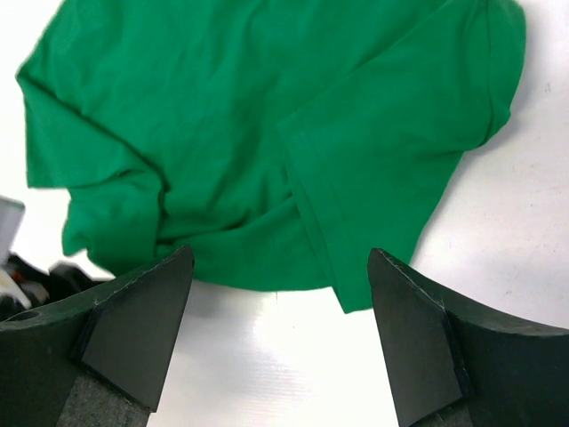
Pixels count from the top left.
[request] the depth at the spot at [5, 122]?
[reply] 17.9 inches
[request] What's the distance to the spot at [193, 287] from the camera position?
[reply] 13.5 inches
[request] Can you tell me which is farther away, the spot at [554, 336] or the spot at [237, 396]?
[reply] the spot at [237, 396]
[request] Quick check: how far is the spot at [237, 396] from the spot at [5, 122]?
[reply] 17.9 inches
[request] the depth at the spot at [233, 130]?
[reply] 12.6 inches
